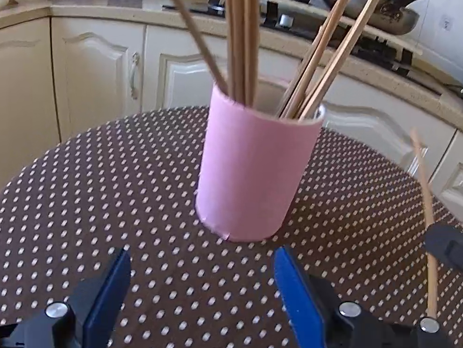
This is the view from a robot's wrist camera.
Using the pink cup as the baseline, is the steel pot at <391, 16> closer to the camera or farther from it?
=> Farther
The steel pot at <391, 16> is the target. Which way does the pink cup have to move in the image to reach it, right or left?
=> Right
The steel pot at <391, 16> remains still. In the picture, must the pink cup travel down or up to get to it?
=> Up
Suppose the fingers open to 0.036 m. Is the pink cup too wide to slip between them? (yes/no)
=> Yes
